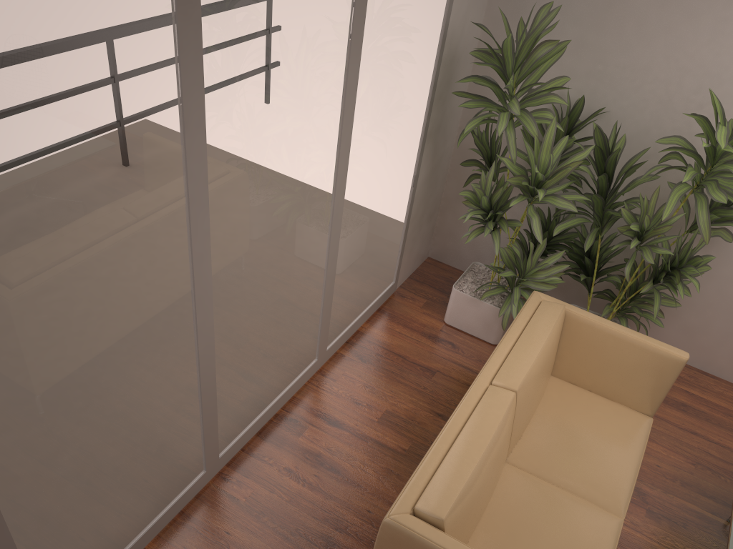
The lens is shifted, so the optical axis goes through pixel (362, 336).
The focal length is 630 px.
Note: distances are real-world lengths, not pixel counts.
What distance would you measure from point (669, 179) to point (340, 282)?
7.00ft

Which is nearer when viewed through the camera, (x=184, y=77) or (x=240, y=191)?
(x=184, y=77)

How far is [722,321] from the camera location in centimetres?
418

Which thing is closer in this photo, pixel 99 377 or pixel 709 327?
pixel 99 377

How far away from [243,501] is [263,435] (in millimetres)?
437

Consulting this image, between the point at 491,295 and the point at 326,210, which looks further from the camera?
the point at 491,295

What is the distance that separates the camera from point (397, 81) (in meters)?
3.22

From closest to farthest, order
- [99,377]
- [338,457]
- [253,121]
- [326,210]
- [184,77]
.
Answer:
[184,77]
[99,377]
[253,121]
[326,210]
[338,457]

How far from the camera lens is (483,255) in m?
4.84

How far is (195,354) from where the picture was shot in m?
2.62

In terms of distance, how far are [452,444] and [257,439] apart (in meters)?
1.31

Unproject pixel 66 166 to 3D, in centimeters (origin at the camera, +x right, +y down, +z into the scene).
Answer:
(-78, -45, 167)

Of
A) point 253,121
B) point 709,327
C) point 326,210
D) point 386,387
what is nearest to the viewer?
point 253,121

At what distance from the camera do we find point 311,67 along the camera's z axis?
2.48 metres

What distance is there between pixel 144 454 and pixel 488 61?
2683 mm

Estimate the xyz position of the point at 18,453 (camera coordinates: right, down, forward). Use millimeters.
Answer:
(-1065, 366, 1962)

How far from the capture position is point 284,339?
3327 mm

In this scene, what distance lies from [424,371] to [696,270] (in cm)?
165

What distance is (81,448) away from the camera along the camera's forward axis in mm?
2222

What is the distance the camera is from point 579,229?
171 inches

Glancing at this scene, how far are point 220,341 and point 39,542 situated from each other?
1020 mm

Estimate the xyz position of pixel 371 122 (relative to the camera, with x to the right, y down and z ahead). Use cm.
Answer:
(5, -107, 316)

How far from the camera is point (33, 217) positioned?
64.8 inches
